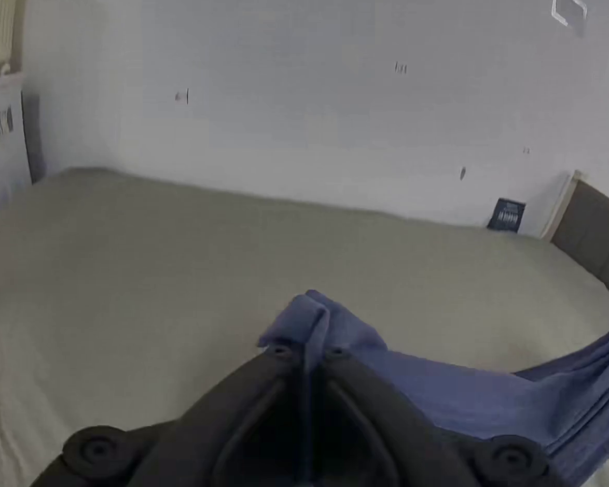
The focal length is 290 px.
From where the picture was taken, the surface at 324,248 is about 72.2 centimeters away.
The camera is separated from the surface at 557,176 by 93.2 centimeters.
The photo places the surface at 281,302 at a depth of 53.9 centimeters.
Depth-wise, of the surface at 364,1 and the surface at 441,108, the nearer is the surface at 364,1.
